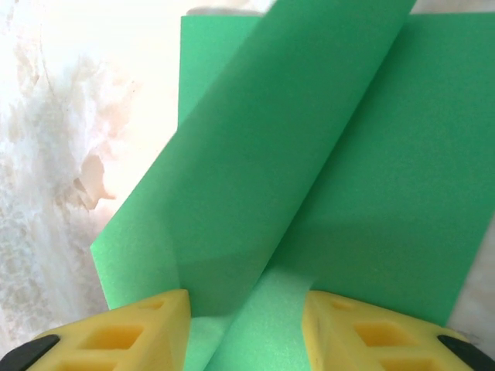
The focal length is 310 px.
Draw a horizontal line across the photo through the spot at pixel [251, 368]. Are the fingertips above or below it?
In the photo, the fingertips are above the spot at pixel [251, 368].

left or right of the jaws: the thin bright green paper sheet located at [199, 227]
Going by the photo, left.

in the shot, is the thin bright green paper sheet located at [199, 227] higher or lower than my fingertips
The thin bright green paper sheet located at [199, 227] is higher in the shot.

